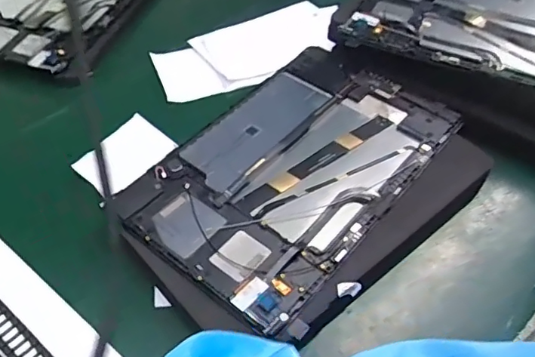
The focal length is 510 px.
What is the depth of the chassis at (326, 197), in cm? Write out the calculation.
Edge pixels: (191, 320), (445, 105)
Actual span: about 24.3 cm
Apparent span = sqrt((445 - 191)^2 + (320 - 105)^2) = 333 px
Depth = focal length * actual span / apparent span = 510 * 24.3 / 333 = 37.2 cm
